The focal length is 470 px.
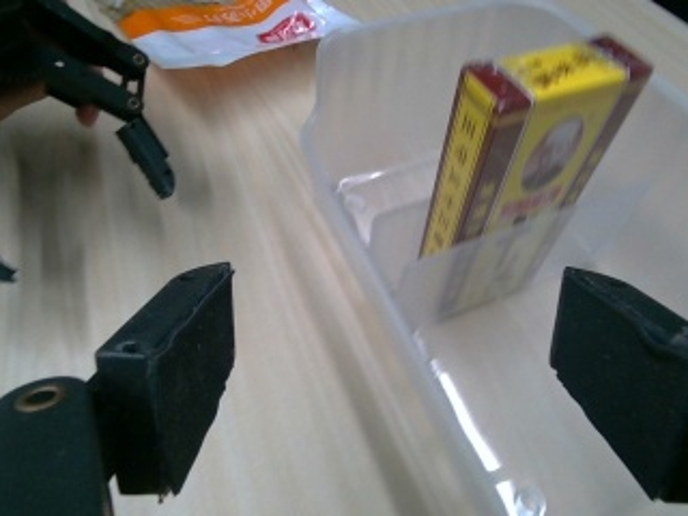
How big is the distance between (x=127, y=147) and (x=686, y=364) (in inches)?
9.59

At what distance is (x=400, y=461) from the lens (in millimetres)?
197

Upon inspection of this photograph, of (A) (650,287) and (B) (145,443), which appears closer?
(B) (145,443)

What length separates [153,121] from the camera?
0.321 m

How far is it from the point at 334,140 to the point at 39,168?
18.8 centimetres

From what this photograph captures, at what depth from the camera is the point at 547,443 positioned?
0.662ft

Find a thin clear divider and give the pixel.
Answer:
[493,259]

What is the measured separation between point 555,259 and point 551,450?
0.090m

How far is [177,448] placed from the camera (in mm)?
71

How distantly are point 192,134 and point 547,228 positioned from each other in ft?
0.758

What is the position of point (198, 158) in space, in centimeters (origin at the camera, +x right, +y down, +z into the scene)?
(-9.3, -6.4, 30.1)

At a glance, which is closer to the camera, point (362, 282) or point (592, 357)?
point (592, 357)

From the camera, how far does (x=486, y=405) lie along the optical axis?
21.1cm

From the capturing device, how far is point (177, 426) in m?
0.070

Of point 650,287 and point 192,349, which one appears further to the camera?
point 650,287

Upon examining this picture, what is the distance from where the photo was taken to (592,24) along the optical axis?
0.410 meters

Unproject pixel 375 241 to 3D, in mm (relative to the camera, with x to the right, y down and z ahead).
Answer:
(13, -7, 203)

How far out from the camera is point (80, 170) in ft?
0.959
